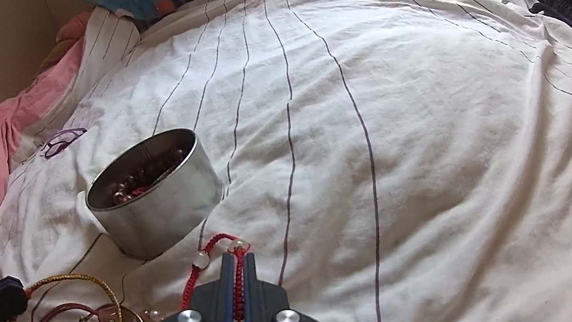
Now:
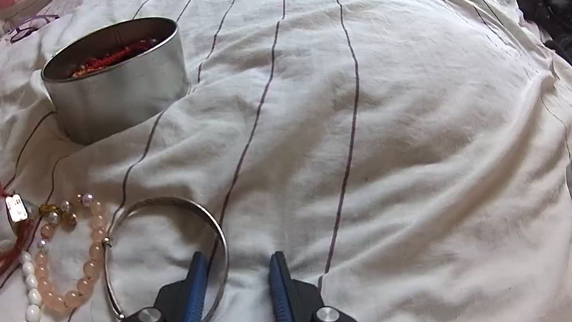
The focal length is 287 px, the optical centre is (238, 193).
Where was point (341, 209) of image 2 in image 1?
[378, 276]
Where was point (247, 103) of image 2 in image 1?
[277, 199]
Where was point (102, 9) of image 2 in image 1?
[124, 119]
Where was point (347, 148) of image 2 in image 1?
[373, 219]
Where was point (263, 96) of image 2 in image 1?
[289, 188]
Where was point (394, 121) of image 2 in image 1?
[411, 178]
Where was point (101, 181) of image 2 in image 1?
[164, 295]
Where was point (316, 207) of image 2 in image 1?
[356, 279]
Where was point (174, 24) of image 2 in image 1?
[194, 133]
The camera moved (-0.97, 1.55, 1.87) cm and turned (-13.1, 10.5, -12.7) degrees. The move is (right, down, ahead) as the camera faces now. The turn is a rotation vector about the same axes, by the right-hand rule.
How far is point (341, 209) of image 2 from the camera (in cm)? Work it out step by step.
In image 1: (378, 276)
Lens distortion: too large to triangulate
Estimated depth ≈ 12.7 cm
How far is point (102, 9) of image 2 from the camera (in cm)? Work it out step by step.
In image 1: (124, 119)
Lens distortion: too large to triangulate
Estimated depth ≈ 27.9 cm
